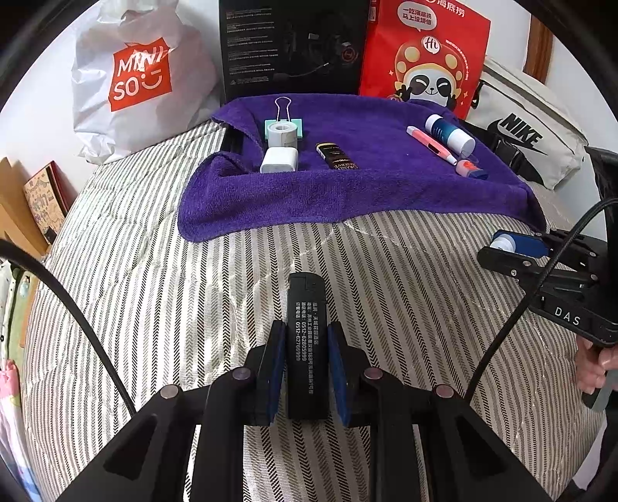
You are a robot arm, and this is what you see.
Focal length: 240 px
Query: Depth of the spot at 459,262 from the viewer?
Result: Around 15.7 cm.
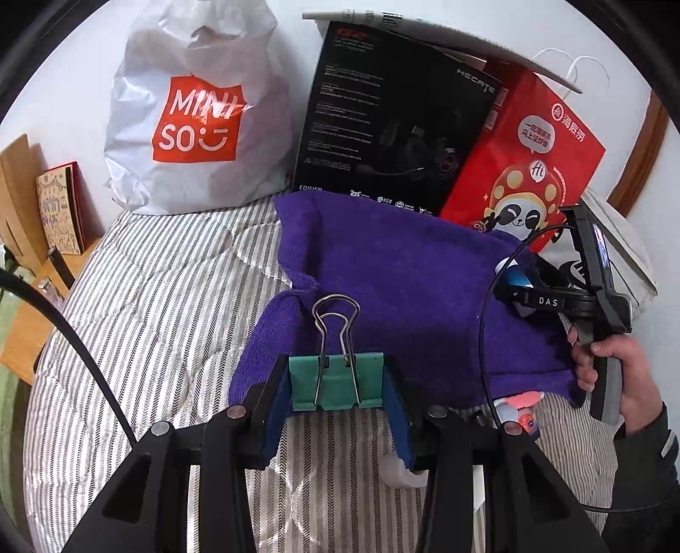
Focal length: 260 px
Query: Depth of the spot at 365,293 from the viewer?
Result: Around 23.7 cm.
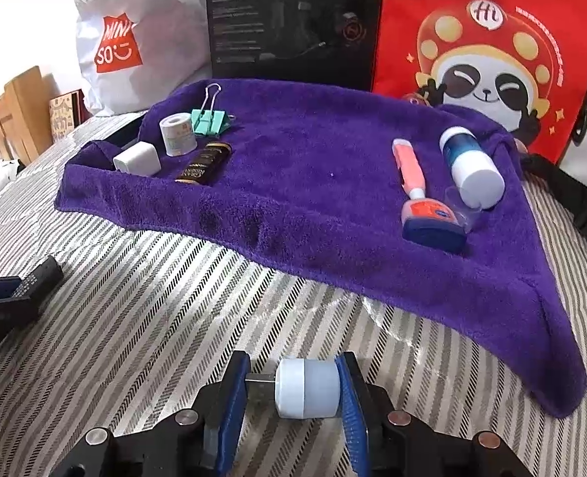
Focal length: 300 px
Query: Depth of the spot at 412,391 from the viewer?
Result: Around 11.0 cm.
